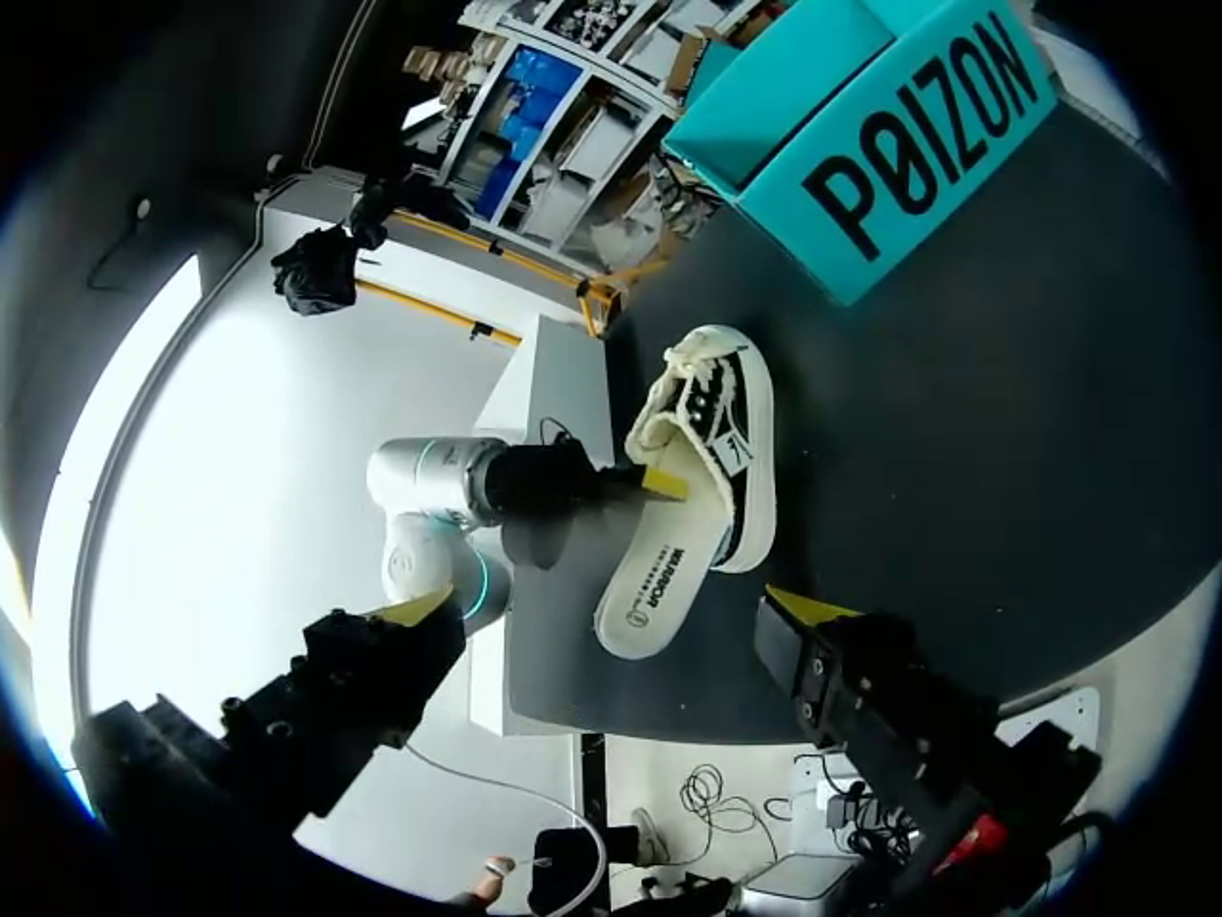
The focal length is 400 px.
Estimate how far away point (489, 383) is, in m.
1.940
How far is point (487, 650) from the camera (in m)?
1.250
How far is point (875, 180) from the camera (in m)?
0.198
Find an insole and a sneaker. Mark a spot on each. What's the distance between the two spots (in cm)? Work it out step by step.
Insole: pixel (673, 553), depth ≈ 30.7 cm
Sneaker: pixel (711, 396), depth ≈ 33.9 cm
Difference across the image ≈ 13.3 cm
Depth difference = 33.9 − 30.7 = 3.2 cm
Total distance = √(difference across the image² + depth difference²) = √(13.3² + 3.2²) = 13.7 cm
